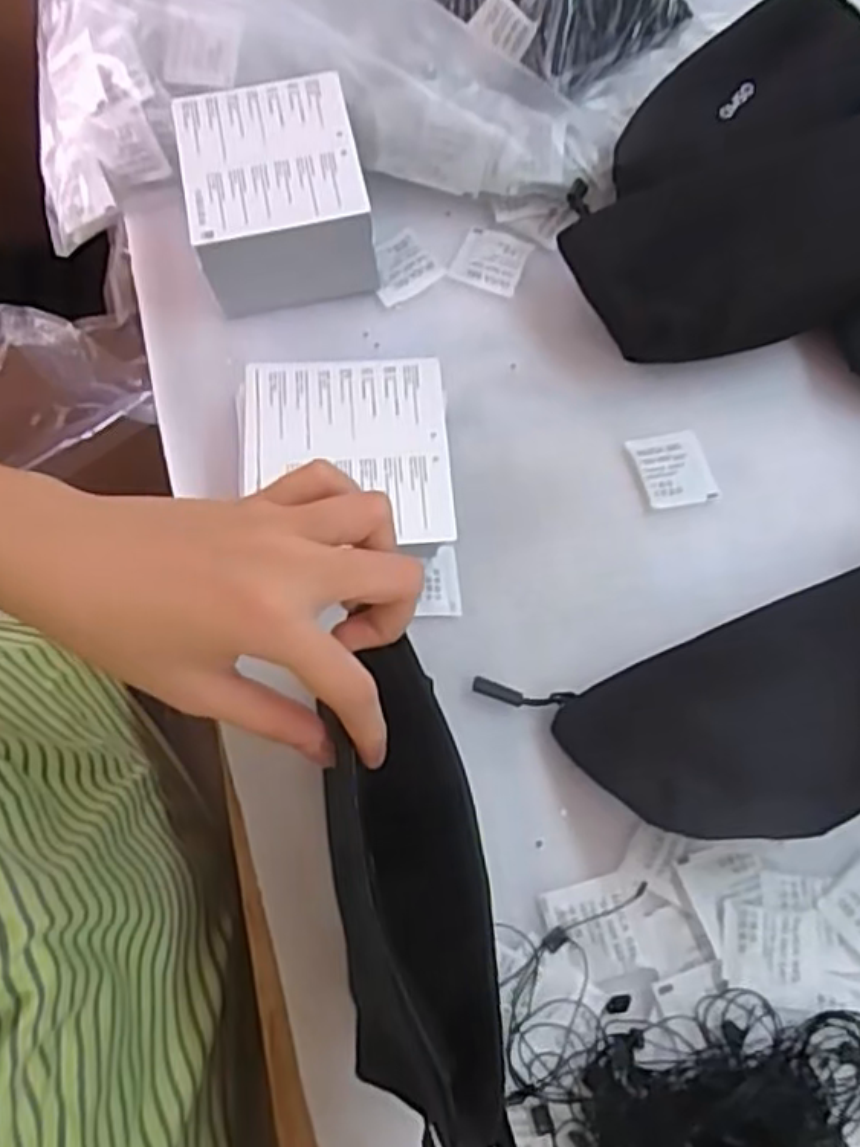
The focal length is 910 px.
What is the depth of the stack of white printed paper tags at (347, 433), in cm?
44.5
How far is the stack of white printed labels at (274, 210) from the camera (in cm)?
49.1
